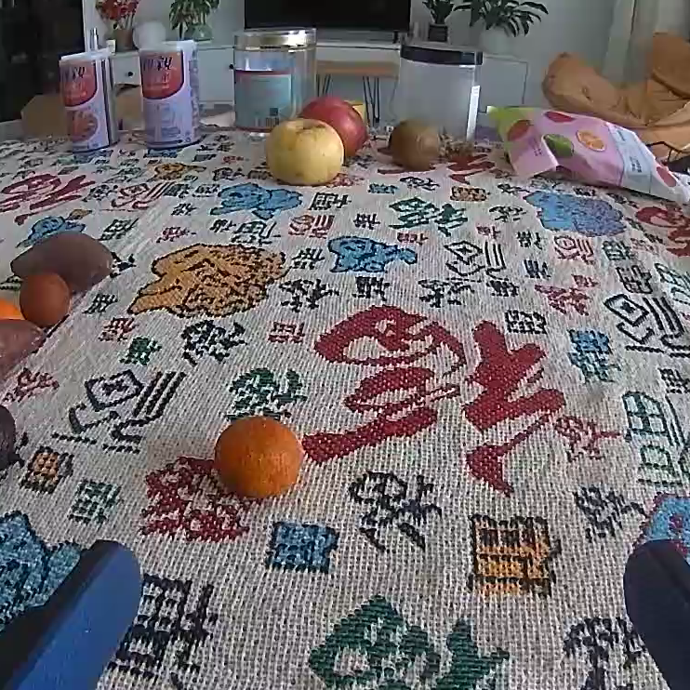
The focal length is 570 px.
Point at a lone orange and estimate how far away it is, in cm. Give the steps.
Position in the image: (259, 457)
Opposite edges: (213, 458), (304, 458)
Size in the image = 304 − 213 = 91 px
Physical size ≈ 3.4 cm
Depth = focal length × physical size ÷ size in the image = 570 × 3.4 ÷ 91 = 21.3 cm
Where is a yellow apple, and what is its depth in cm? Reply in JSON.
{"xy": [303, 152], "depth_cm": 44.7}
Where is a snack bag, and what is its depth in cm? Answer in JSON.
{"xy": [585, 154], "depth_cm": 49.5}
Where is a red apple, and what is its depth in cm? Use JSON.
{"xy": [338, 119], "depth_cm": 49.0}
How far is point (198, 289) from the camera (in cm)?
32.6
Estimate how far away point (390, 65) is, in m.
2.442
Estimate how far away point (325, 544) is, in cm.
19.6
